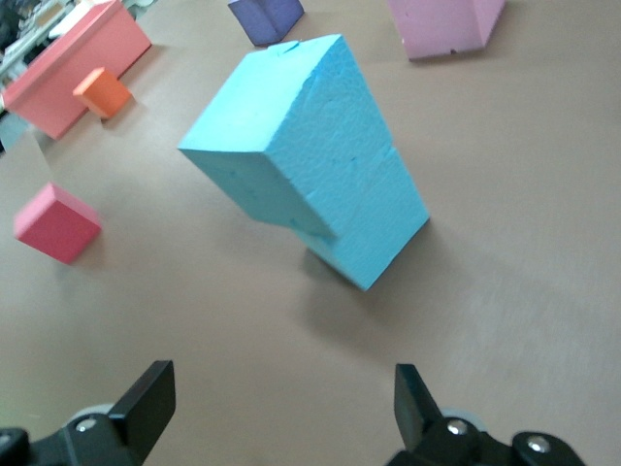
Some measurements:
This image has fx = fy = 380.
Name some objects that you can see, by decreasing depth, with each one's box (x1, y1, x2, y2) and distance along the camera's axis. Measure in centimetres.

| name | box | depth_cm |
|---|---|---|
| pink block | [3, 0, 151, 139] | 80.2 |
| orange block | [73, 68, 132, 118] | 68.5 |
| pink block | [14, 183, 101, 264] | 43.5 |
| pink block | [387, 0, 506, 59] | 29.5 |
| light blue foam block | [179, 35, 428, 289] | 14.1 |

